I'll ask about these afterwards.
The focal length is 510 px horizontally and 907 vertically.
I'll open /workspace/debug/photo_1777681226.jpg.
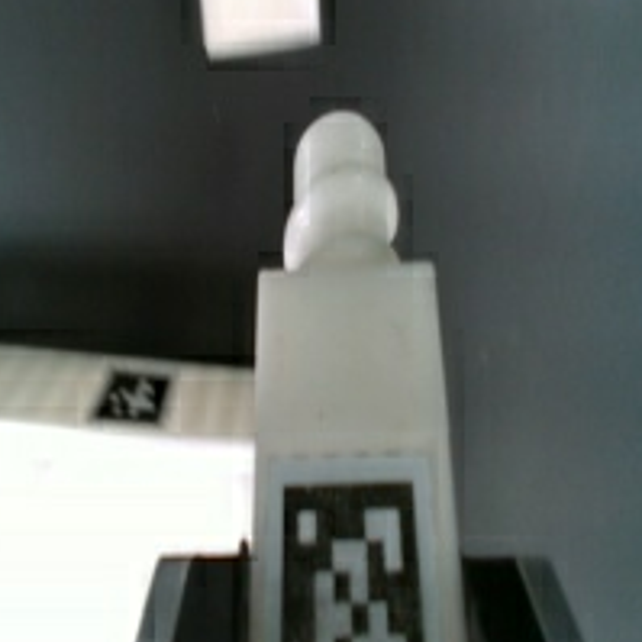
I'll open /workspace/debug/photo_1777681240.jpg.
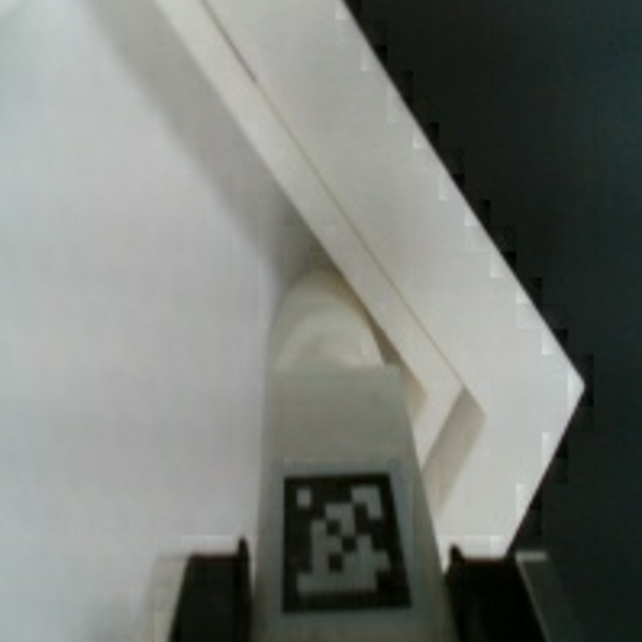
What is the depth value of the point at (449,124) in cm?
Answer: Around 15.0 cm.
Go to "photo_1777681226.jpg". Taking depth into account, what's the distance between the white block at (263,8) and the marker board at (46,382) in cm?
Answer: approx 9.9 cm
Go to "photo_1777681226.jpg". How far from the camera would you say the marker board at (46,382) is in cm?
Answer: Around 16.4 cm.
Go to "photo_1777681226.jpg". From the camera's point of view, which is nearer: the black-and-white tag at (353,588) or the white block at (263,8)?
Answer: Pretty sure it's the black-and-white tag.
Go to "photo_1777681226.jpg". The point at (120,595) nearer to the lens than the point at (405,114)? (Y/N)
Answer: N
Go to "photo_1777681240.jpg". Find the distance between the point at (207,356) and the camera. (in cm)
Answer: Looks like 15.1 cm.
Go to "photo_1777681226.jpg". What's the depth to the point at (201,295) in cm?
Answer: 17.8 cm from the camera.
